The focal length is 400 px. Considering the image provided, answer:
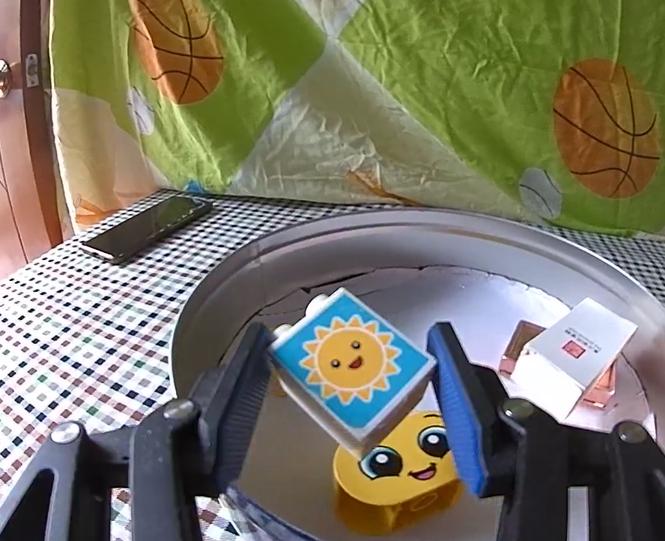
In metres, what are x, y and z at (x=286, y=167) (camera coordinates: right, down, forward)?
(-0.056, -0.122, 0.463)

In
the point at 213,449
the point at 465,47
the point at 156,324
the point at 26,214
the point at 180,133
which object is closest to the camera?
the point at 213,449

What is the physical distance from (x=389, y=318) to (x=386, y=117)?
24.6 cm

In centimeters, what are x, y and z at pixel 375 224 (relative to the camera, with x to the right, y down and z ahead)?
(3.2, -3.5, 29.9)

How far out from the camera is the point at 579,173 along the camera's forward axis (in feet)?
1.25

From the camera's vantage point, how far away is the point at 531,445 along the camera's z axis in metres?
0.07

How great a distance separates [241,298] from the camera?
0.827ft

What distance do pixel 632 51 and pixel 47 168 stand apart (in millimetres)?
833

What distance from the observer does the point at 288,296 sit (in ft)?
0.95

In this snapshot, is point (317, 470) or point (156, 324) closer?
point (317, 470)

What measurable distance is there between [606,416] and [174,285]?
334 mm

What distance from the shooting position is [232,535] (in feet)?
0.47

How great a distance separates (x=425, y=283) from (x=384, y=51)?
0.25 metres

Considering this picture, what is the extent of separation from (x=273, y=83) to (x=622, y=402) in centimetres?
44.7

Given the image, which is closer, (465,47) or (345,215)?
(345,215)

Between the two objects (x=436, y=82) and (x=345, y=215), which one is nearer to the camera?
(x=345, y=215)

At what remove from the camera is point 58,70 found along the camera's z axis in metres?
0.41

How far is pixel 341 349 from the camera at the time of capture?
110 mm

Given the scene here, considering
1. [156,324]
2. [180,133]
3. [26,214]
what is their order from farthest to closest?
[26,214], [180,133], [156,324]

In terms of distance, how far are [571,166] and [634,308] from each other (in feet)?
0.80

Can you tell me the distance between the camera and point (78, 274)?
0.33 meters

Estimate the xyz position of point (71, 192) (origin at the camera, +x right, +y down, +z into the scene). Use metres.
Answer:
(-0.399, -0.108, 0.501)

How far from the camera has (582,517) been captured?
12.8 centimetres
